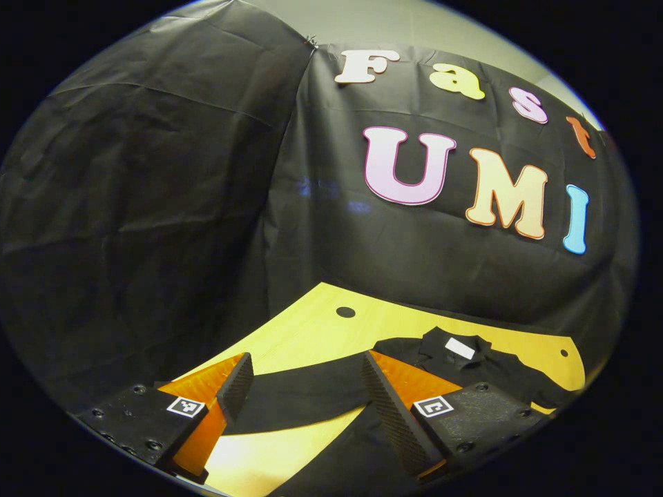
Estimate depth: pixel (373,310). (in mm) 562
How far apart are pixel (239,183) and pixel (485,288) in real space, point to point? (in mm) 900
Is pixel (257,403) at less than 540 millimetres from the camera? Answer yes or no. yes
